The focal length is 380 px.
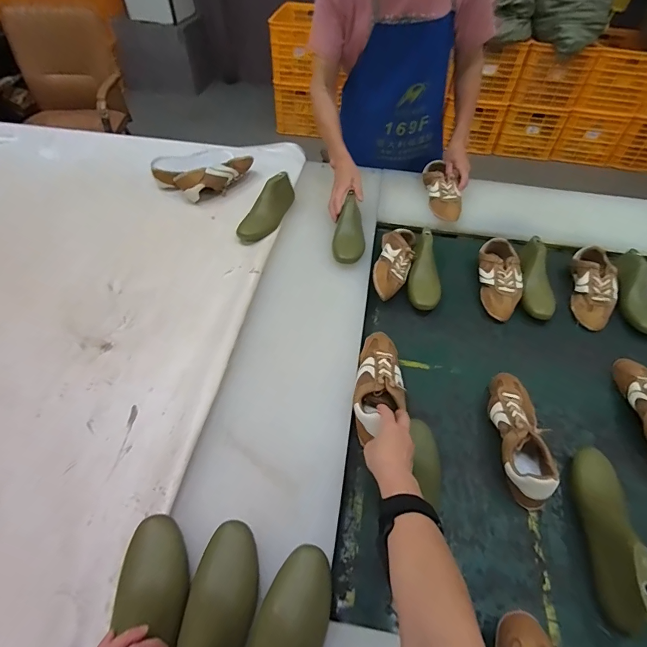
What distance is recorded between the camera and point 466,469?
0.65 m

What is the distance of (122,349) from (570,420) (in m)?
0.84

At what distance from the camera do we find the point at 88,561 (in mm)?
526

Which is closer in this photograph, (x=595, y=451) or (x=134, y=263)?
(x=595, y=451)

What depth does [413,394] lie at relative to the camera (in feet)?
2.37

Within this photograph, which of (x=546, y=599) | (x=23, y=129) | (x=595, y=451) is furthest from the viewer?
(x=23, y=129)

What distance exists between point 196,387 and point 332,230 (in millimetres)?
488

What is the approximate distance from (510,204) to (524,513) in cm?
74.4

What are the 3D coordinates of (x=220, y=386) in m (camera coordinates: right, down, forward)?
(-0.175, 0.105, 0.670)

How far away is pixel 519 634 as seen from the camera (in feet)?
1.52

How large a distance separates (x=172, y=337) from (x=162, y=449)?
0.701 feet

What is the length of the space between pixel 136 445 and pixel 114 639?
0.25 meters

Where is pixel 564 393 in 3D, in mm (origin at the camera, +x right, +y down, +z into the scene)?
(462, 132, 727)

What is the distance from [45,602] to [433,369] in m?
0.66

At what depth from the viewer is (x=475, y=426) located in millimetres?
692

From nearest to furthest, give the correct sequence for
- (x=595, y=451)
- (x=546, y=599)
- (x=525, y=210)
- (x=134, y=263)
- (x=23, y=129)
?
1. (x=546, y=599)
2. (x=595, y=451)
3. (x=134, y=263)
4. (x=525, y=210)
5. (x=23, y=129)

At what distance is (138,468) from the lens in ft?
1.95

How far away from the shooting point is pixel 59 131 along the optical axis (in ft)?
3.92

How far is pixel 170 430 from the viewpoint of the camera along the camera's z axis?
0.63m

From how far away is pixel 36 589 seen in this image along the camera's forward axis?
51.0cm

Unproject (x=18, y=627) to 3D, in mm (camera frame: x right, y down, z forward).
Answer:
(-358, 355, 490)

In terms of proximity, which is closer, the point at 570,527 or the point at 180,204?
the point at 570,527
